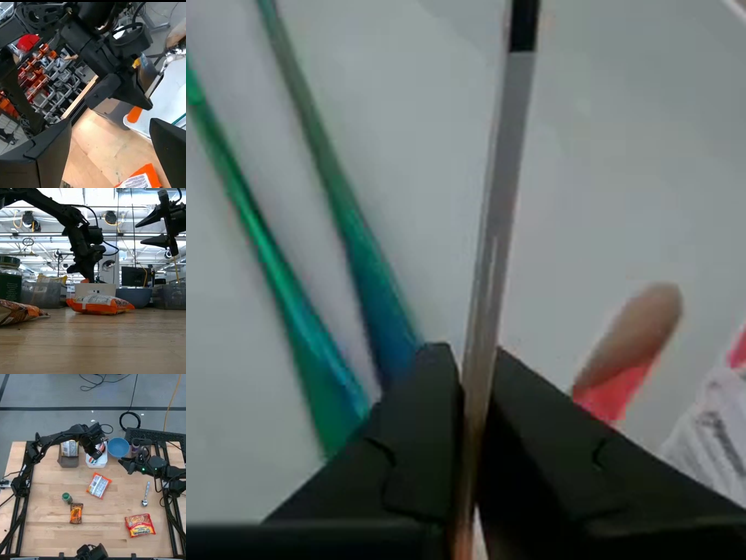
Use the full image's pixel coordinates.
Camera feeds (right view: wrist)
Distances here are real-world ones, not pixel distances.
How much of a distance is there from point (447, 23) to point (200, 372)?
11.0 centimetres

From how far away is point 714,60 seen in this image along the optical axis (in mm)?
219

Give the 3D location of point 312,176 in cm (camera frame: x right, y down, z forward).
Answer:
(-3.9, -2.6, 17.5)

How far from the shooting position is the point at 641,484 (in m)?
0.066

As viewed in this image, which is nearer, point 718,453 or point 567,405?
point 567,405

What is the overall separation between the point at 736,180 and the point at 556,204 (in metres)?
0.063

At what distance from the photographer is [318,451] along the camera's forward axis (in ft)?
0.624

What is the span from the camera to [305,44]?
169mm

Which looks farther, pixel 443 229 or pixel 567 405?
pixel 443 229

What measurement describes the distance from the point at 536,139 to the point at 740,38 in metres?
0.074

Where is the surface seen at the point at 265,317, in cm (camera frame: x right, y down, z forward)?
(-5.1, 1.0, 17.8)

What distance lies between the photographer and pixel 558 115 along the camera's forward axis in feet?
0.666

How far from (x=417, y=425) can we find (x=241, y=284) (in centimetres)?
11.0

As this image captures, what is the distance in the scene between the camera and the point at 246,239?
17.2 centimetres

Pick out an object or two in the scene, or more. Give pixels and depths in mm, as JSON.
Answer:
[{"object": "tray", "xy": [709, 104], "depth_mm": 221}]

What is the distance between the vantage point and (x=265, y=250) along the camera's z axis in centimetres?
17.2

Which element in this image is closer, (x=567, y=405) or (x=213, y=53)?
(x=567, y=405)

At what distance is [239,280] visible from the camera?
0.173 m
